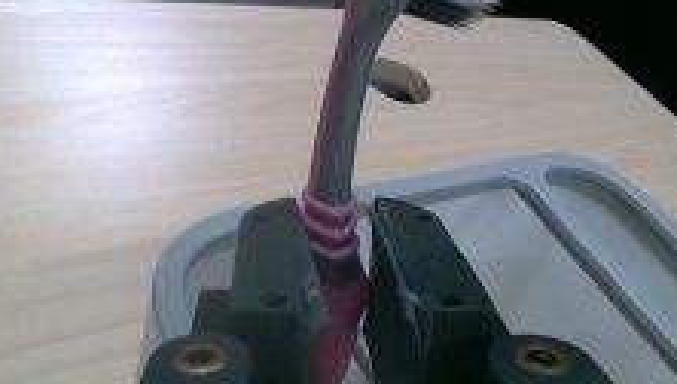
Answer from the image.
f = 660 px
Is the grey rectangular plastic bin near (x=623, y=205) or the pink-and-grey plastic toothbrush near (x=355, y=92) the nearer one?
pink-and-grey plastic toothbrush
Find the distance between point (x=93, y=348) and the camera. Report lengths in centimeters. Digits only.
22.5
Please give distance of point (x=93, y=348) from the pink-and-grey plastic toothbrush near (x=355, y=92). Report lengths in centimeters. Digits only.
17.3
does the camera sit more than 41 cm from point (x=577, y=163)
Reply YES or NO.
NO
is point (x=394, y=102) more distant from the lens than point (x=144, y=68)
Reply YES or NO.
YES
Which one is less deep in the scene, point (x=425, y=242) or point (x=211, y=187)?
point (x=425, y=242)
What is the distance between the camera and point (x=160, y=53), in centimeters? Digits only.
36.8
